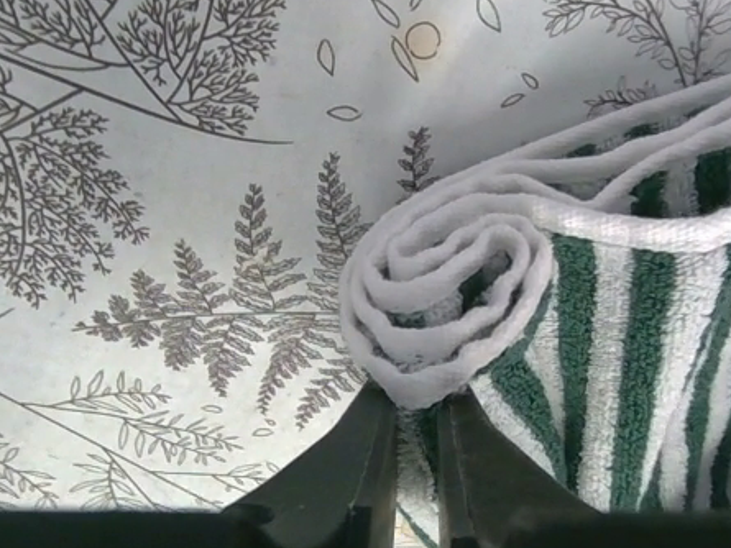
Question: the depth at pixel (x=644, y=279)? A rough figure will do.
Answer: Approx. 144 mm.

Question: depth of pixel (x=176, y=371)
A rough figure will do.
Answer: Approx. 180 mm.

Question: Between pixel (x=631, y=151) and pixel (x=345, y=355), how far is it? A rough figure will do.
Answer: Approx. 87 mm.

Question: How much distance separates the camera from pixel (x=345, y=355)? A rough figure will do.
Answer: Approx. 187 mm.

